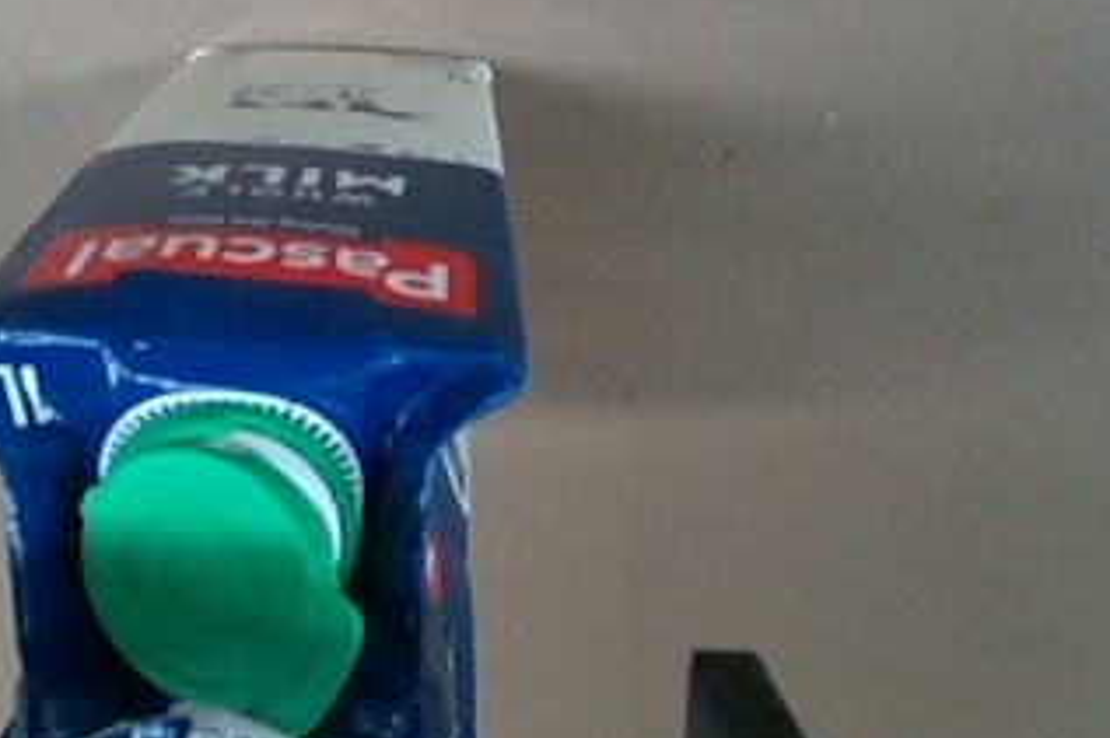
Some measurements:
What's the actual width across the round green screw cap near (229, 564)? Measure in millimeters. It measures about 30mm.
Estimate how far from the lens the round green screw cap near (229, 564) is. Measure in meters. That's 0.146m.
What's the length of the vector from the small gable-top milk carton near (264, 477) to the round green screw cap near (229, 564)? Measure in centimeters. It comes to 1.1cm.
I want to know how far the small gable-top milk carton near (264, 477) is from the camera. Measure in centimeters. That's 14.5cm.
